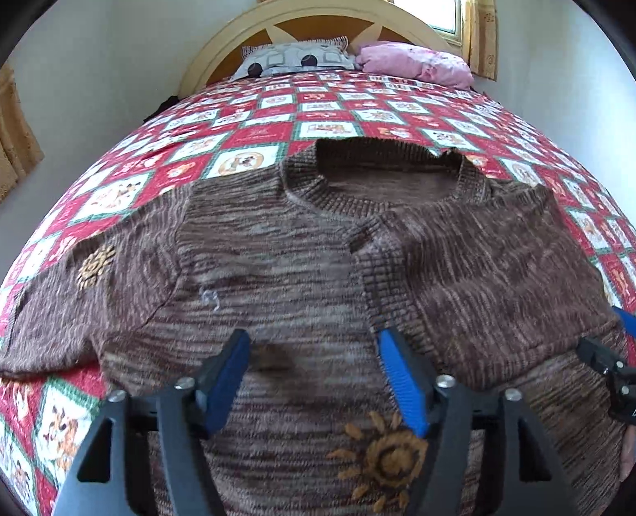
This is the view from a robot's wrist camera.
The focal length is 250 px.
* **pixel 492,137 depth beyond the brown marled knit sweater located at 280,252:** 8 in
